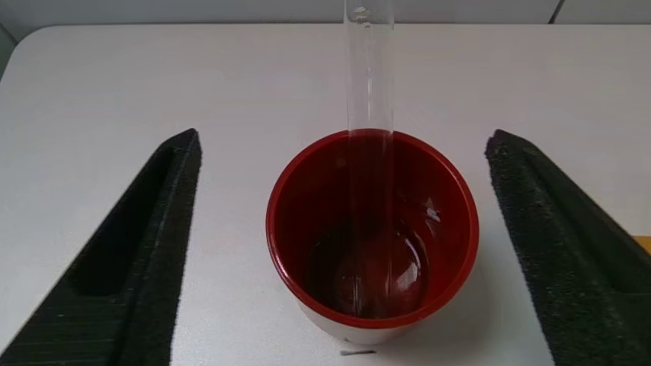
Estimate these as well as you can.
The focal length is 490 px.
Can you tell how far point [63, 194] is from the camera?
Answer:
30.8 centimetres
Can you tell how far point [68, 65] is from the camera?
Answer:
35.5 centimetres
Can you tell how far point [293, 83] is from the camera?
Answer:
33.9 centimetres
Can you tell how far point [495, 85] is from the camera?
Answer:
33.2 centimetres
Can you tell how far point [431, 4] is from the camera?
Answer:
33.8 centimetres
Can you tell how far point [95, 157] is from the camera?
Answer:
32.0 centimetres
